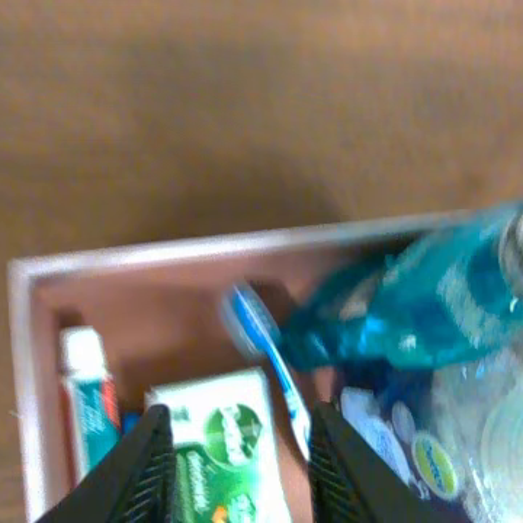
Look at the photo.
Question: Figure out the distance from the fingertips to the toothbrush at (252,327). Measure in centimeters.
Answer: 13.9

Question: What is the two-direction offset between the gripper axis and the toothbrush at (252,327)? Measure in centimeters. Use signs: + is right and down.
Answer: 0.4, 6.0

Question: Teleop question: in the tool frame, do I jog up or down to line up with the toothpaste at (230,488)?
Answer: down

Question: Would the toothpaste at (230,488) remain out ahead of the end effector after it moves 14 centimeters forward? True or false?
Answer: False.

